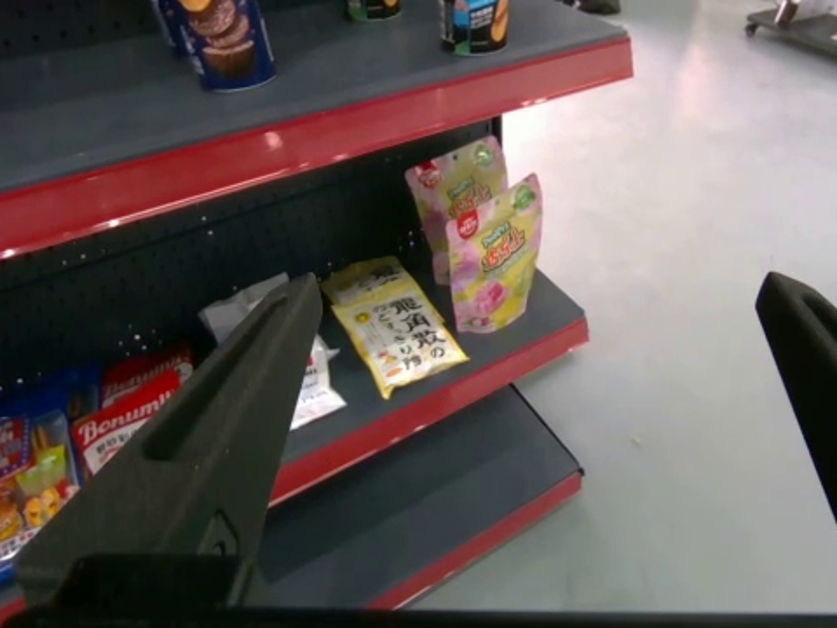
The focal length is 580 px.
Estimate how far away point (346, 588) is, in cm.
100.9
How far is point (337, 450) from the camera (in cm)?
73.2
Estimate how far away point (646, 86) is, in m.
2.564
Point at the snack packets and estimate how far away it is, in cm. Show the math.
Location: (393, 323)
Edges: (361, 355), (436, 312)
Span in the image = √((436 − 361)² + (355 − 312)²) = 86 px
Physical span ≈ 12.8 cm
Depth = focal length × physical span ÷ span in the image = 580 × 12.8 ÷ 86 = 86.3 cm
